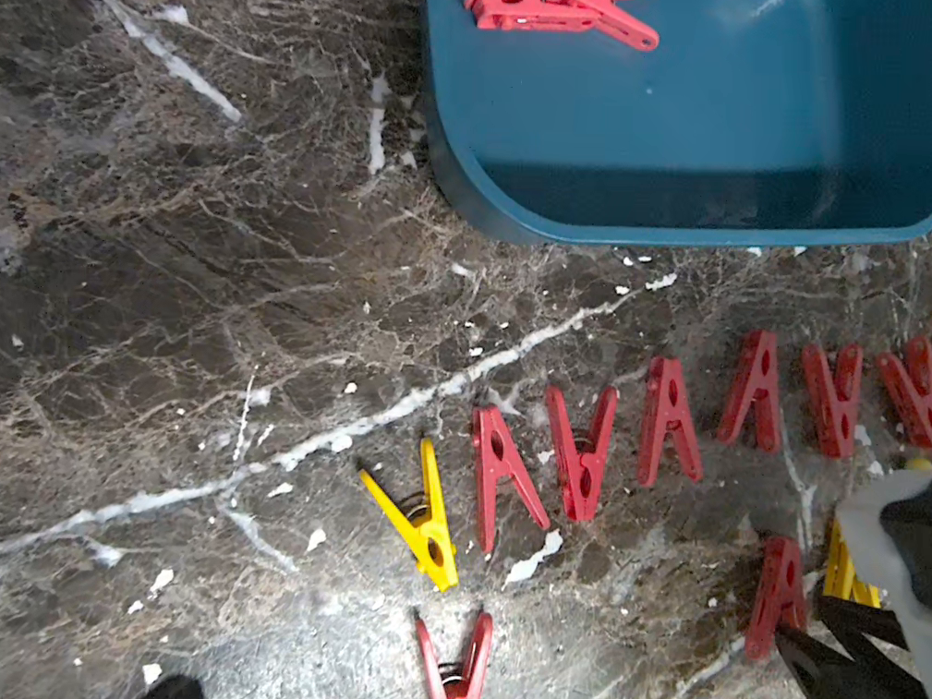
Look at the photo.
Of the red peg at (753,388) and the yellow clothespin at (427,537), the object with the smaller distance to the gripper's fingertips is the yellow clothespin.
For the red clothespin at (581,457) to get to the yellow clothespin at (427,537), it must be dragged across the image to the left.
